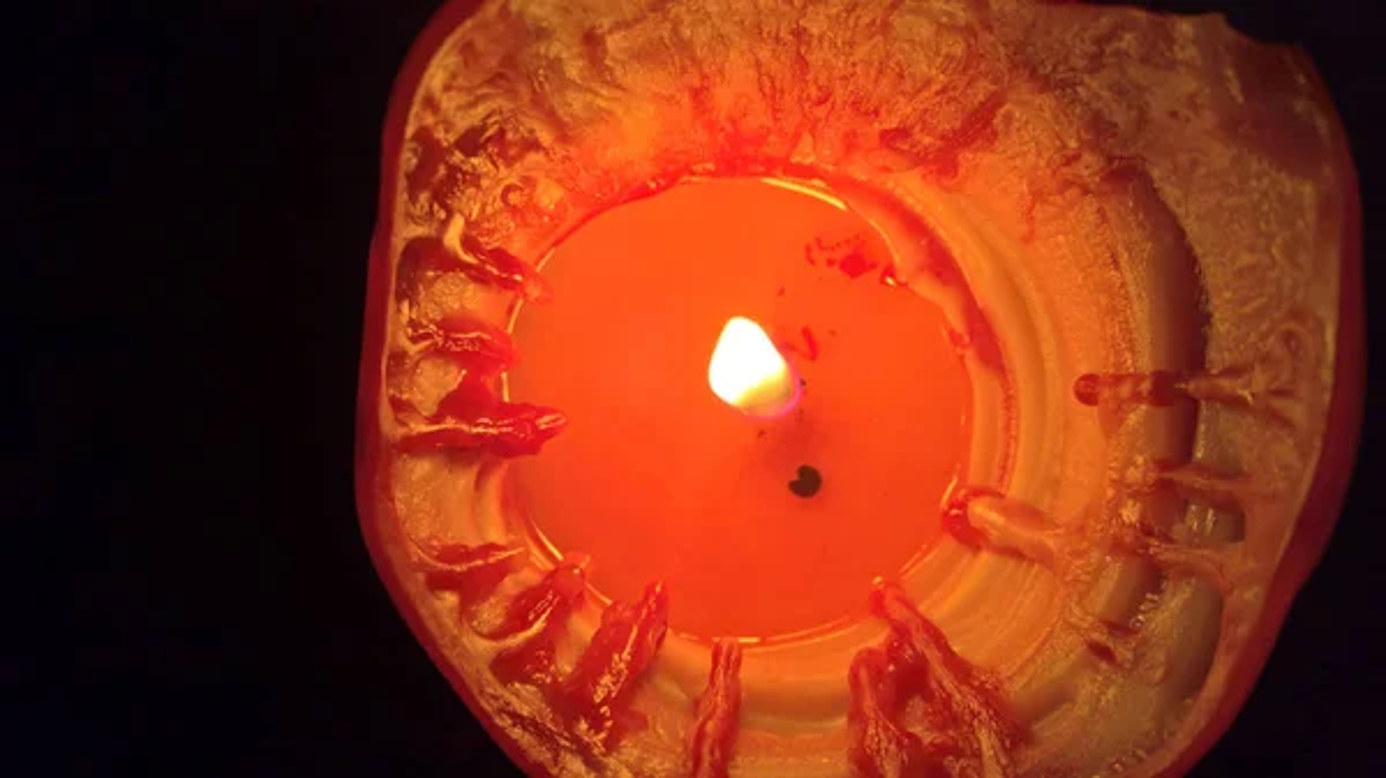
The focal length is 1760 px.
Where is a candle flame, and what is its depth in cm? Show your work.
Position in the image: (751, 372)
Edge pixels: (724, 328), (781, 414)
Apparent size = sqrt((781 - 724)^2 + (414 - 328)^2) = 103 px
Actual size: about 1.0 cm
Depth = focal length * actual size / apparent size = 1760 * 1.0 / 103 = 17.1 cm
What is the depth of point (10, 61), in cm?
17.9
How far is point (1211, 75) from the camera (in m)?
0.15
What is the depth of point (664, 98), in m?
0.17
